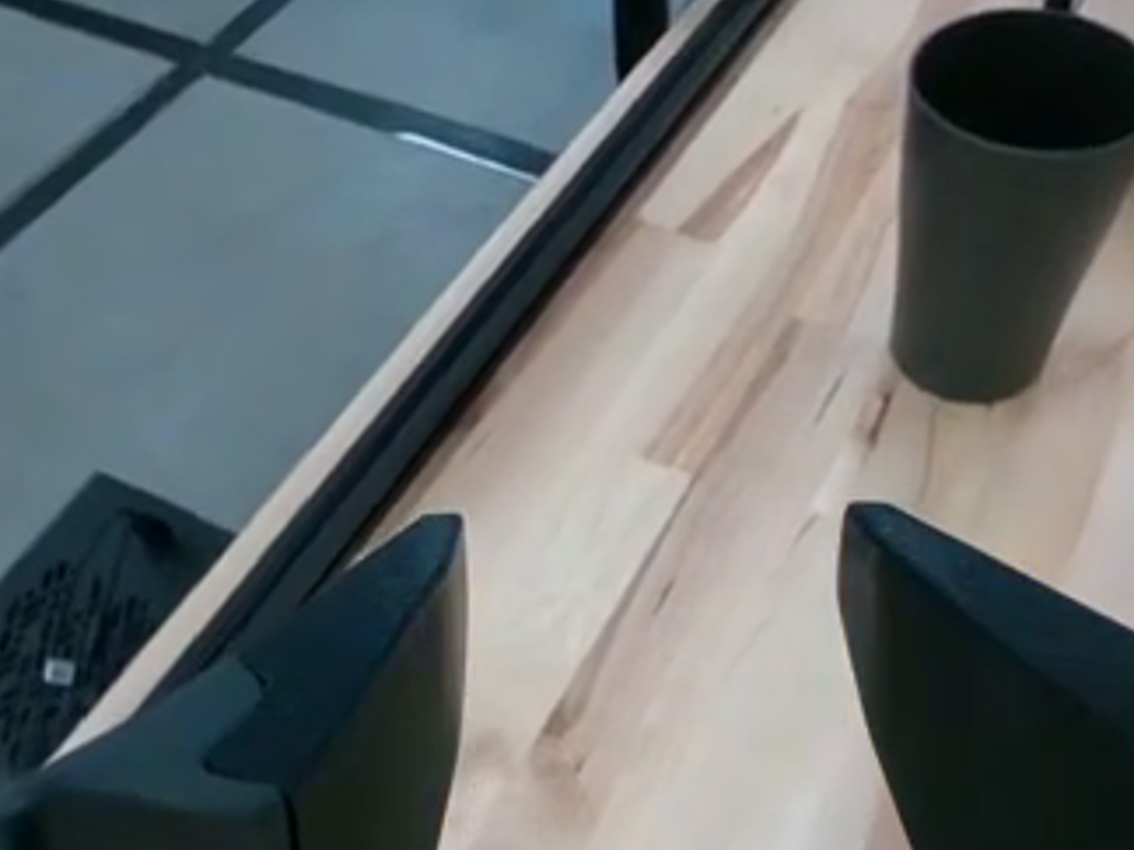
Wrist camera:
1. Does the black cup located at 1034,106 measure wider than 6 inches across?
no
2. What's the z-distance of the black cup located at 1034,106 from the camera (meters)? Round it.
roughly 0.40 meters
